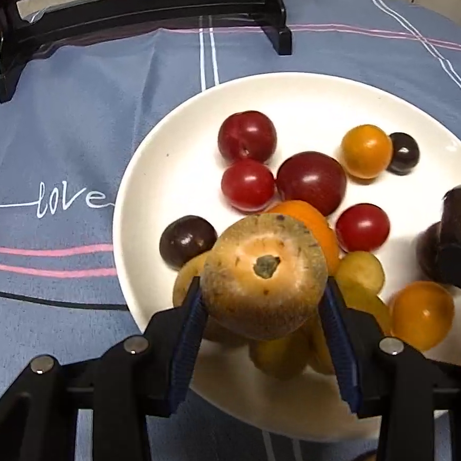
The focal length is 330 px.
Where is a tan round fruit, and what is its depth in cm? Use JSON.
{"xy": [263, 279], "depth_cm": 10.2}
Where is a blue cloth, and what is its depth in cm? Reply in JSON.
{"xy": [2, 196], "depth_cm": 19.0}
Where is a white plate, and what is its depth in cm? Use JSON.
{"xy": [172, 177], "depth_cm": 20.0}
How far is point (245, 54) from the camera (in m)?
0.339
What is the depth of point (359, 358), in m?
0.074
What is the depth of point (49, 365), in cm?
6.2
